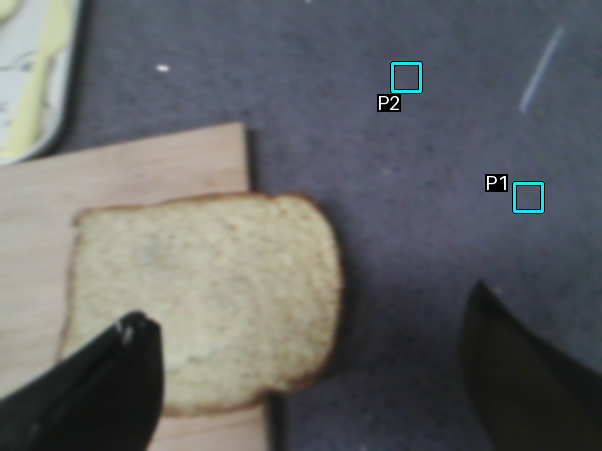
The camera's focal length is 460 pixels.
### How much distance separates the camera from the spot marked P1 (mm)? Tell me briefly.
275 mm from the camera.

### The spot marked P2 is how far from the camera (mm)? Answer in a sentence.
Its depth is about 321 mm.

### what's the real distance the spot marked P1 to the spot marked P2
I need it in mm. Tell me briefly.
Straight line: 114 mm.

